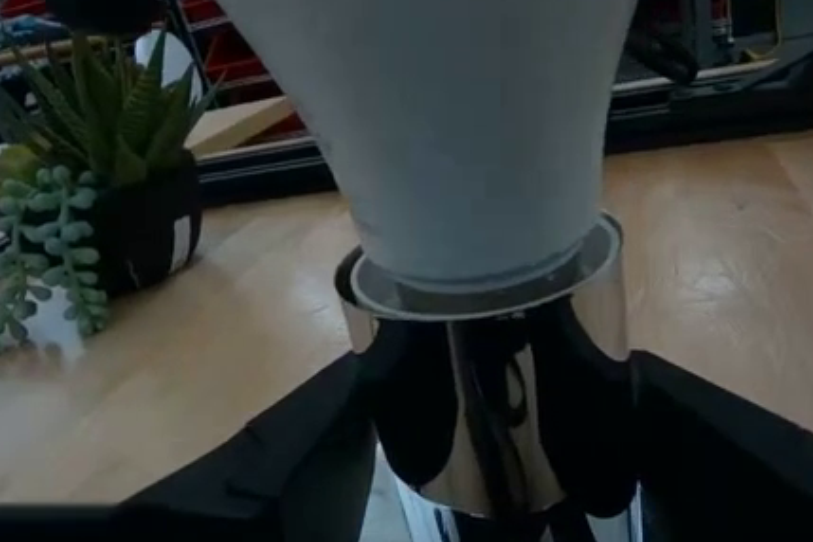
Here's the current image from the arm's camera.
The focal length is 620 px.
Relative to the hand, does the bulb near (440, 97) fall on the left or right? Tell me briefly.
For the bulb near (440, 97), it's left.
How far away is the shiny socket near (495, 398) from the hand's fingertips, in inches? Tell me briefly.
Close to 1.2 inches.
